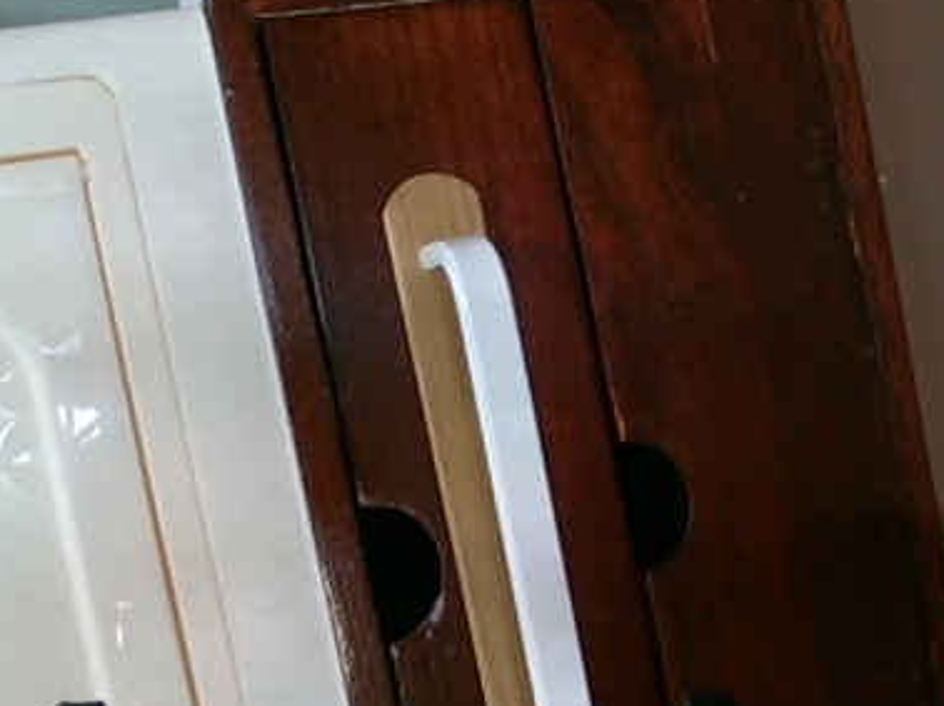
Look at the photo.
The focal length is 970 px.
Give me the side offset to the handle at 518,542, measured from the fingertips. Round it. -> 1 inch to the right
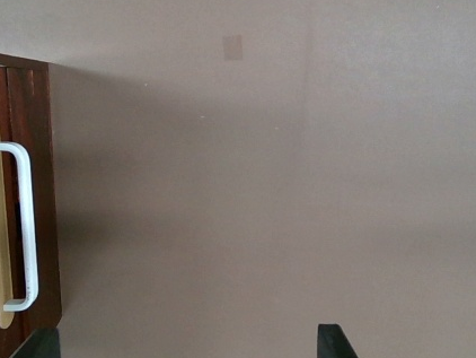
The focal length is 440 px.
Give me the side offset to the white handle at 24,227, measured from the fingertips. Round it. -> 7 inches to the left
